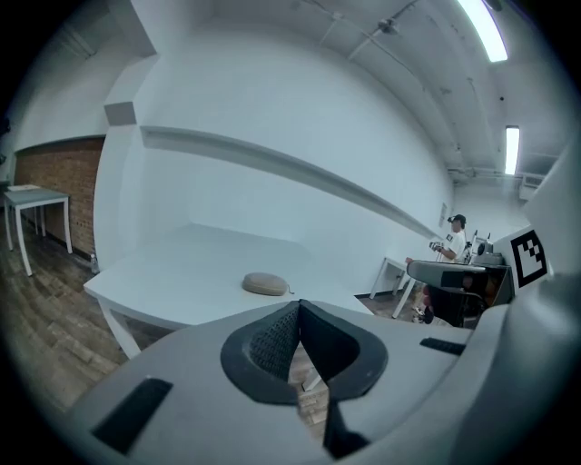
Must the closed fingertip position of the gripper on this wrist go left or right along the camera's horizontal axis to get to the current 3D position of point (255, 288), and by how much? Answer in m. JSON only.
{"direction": "left", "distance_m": 0.155}

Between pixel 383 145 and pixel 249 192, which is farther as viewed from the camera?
pixel 383 145

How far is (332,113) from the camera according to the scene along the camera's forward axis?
109.6 cm

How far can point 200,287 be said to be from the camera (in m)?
0.399

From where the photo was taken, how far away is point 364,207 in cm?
165.0

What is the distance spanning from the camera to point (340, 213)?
5.089 feet

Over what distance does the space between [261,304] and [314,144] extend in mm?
1282

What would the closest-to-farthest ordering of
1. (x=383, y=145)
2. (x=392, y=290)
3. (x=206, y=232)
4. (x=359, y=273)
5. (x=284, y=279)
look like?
1. (x=284, y=279)
2. (x=206, y=232)
3. (x=383, y=145)
4. (x=359, y=273)
5. (x=392, y=290)

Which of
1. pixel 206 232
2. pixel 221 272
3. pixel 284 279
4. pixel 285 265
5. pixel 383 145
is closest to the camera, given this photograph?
pixel 221 272

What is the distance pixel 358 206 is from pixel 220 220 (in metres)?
1.548

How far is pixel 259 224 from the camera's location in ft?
4.203

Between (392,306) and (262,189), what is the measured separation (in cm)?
291.8

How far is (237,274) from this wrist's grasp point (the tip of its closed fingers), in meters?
0.541

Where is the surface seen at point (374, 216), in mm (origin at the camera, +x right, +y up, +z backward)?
(1091, 206, -1752)

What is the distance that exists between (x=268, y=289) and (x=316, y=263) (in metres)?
0.545

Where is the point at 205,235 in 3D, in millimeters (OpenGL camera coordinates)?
(-636, -30, -867)

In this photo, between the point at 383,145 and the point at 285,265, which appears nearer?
the point at 285,265

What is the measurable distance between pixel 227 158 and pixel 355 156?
4.147 feet

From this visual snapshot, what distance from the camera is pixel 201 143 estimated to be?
93.5 centimetres

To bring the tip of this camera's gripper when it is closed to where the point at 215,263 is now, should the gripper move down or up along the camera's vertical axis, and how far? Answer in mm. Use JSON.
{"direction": "down", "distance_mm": 99}

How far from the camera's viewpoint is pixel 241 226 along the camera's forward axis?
4.041 ft

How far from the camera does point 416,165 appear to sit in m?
1.692

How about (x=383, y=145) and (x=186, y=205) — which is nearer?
(x=186, y=205)

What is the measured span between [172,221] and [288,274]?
117.6cm

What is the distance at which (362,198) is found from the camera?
1.608 m

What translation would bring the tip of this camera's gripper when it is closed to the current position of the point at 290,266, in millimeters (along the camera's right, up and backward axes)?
(-37, -158, -696)

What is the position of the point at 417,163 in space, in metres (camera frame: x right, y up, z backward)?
(2.008, 1.121, -1.694)
